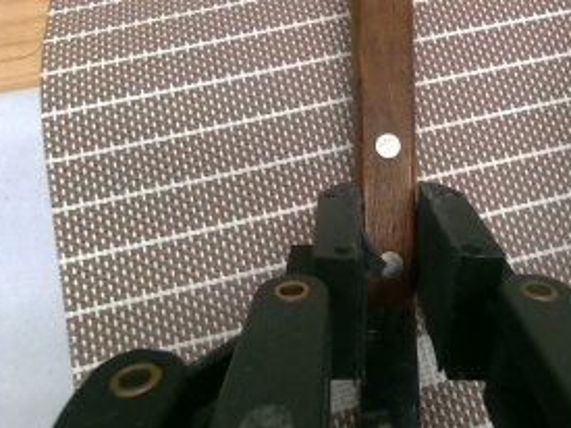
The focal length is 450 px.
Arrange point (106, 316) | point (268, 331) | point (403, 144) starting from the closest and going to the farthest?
point (268, 331) < point (403, 144) < point (106, 316)

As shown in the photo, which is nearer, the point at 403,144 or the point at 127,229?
the point at 403,144

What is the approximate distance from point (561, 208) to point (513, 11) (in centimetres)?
6.0

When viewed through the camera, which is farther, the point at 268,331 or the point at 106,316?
the point at 106,316

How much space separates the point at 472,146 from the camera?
117 mm

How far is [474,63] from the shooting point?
122mm

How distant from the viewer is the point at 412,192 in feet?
0.317

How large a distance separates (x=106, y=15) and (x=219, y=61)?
0.039 meters

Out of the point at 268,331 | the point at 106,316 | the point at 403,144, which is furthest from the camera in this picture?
the point at 106,316

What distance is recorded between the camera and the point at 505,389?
66 mm

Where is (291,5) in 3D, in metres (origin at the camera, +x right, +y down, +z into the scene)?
(0.002, -0.061, 0.132)

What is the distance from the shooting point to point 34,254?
0.400 ft

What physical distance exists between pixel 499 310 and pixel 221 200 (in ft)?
0.249

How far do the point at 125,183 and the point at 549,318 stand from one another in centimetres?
10.4

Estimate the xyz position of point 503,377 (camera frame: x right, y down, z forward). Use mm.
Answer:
(34, 26, 66)

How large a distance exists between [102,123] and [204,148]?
29mm

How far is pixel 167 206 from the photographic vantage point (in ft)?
0.398

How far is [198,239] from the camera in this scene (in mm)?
119

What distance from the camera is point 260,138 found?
123mm

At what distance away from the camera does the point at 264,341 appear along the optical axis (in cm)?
5.9

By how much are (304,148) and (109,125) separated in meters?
0.053

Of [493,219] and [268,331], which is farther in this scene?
[493,219]

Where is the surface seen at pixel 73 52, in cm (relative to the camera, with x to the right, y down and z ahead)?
(-5.9, -4.5, 13.5)
